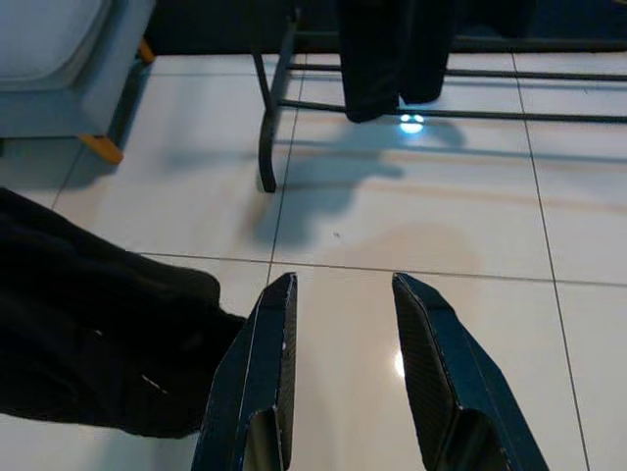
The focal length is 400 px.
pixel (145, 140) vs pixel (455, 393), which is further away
pixel (145, 140)
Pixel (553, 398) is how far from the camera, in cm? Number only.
71.4
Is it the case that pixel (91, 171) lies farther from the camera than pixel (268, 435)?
yes
